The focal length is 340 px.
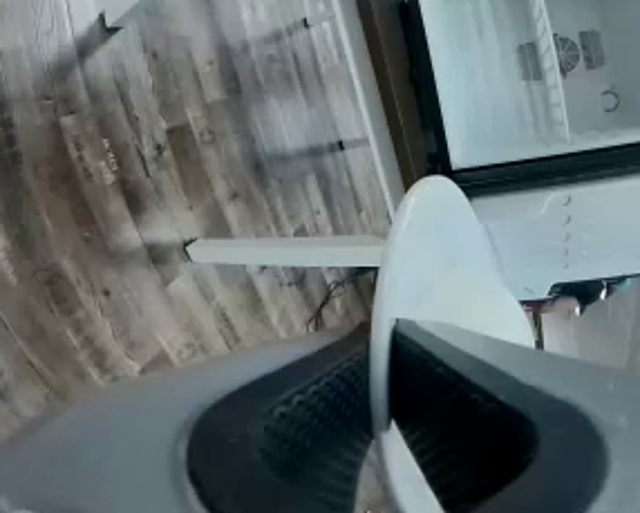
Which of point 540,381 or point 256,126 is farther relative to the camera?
point 256,126

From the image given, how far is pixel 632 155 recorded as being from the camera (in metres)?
0.37

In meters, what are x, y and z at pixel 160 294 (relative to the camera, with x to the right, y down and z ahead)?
(-0.461, 0.122, 0.999)

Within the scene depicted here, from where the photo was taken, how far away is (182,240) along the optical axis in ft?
3.45

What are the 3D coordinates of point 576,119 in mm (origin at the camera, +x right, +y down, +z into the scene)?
(563, -277, 564)

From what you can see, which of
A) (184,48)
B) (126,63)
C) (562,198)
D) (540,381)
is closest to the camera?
(540,381)

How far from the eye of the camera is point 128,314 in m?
0.92

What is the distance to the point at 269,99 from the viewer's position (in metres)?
1.33

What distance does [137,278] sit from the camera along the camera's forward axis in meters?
0.94

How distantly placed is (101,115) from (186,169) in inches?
12.05

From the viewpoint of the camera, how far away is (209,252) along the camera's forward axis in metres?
1.00

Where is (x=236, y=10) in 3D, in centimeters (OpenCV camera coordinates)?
(-38.1, -94.0, 111.7)

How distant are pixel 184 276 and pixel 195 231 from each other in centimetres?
14.2

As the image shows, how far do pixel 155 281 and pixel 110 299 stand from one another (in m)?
0.14

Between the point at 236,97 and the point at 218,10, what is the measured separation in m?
0.34

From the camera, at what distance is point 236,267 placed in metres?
1.24

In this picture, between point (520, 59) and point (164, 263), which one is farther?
point (164, 263)

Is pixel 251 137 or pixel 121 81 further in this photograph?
pixel 251 137

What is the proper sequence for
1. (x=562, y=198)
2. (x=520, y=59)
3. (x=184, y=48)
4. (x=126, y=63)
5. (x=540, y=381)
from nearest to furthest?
(x=540, y=381), (x=562, y=198), (x=520, y=59), (x=126, y=63), (x=184, y=48)

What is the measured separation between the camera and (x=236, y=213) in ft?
4.01

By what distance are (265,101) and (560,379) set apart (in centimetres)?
143.0

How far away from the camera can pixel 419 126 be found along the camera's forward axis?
0.57 meters

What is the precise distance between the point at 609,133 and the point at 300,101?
1344 mm
